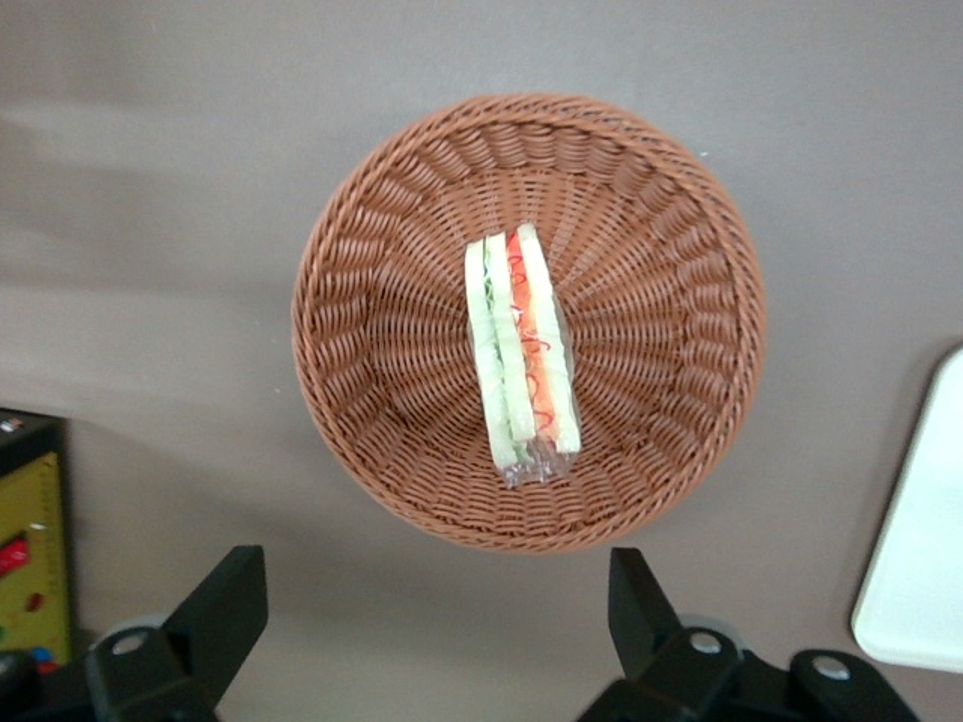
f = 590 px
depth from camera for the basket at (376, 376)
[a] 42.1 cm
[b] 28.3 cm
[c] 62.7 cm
a
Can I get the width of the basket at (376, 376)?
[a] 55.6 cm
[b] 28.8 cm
b
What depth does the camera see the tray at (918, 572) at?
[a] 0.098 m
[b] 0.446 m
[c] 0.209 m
b
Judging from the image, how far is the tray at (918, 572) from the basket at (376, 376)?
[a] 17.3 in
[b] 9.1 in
a
